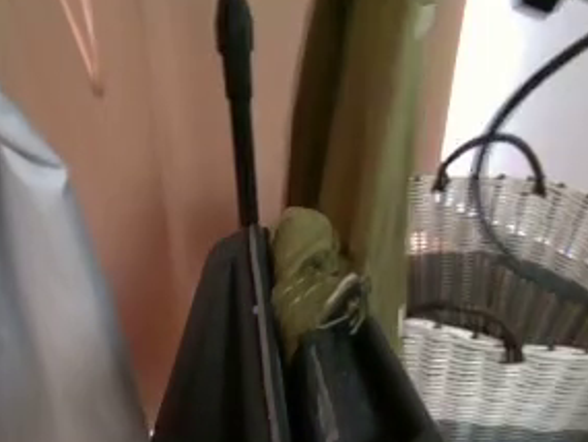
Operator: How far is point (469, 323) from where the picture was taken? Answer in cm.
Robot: roughly 103 centimeters
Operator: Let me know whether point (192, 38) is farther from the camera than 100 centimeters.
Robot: no
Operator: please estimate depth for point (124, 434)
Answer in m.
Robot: roughly 0.41 meters
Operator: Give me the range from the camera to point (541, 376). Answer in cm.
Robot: roughly 74 centimeters
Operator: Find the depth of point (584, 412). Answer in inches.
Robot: roughly 31 inches
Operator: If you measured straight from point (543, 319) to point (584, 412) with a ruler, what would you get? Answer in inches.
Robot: roughly 9 inches
